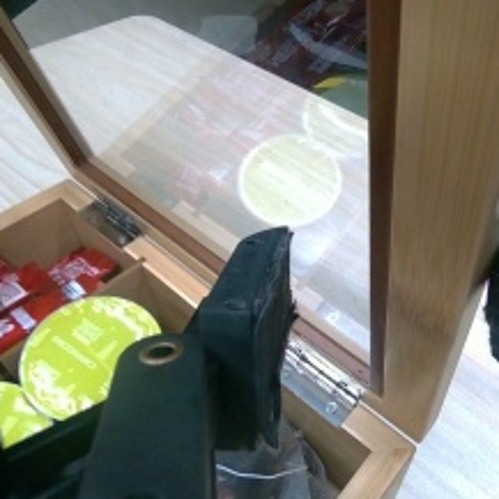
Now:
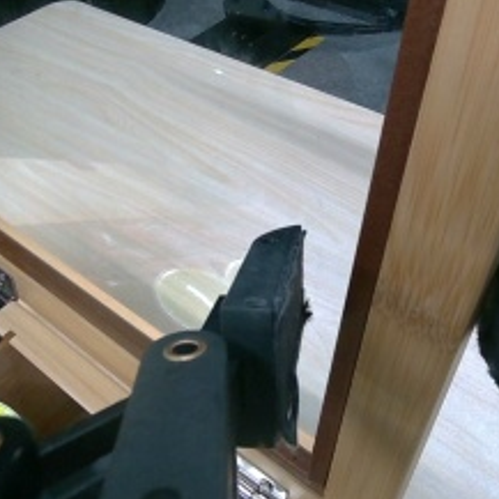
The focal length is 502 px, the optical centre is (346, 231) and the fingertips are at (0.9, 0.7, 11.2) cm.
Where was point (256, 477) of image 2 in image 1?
[334, 377]
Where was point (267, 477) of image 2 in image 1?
[342, 378]
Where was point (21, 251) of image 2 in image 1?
[138, 202]
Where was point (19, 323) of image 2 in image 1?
[149, 252]
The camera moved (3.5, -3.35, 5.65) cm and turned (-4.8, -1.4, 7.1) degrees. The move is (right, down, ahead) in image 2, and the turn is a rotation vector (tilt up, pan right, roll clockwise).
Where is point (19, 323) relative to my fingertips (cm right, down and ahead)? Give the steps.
Match in image 1: (149, 252)
Lens distortion: small
With the camera's turn undone = (149, 252) rotated by (4.8, 1.4, -7.1) degrees = (165, 233)
Parallax in x = 165 - 19 = 146 px
Pixels from centre = 165 - 346 = -181 px
Depth = (focal length * move right - pixels from centre * move ahead) / parallax = (502 * 3.5 - (-181) * 5.65) / 146 = (1757 - (-1022.65)) / 146 = 2779.65 / 146 = 19.0 cm
Right of the camera = (x - centre x) * depth / focal length = (19 - 346) * 19.0 / 502 = -12.4 cm
Down from the camera = (y - centre y) * depth / focal length = (323 - 231) * 19.0 / 502 = 3.5 cm
Offset = (right, down, depth) - fingertips = (-12.4, 3.5, 19.0) - (0.9, 0.7, 11.2) = (-13.3, 2.8, 7.8) cm
Would the fingertips close on that exact spot? no
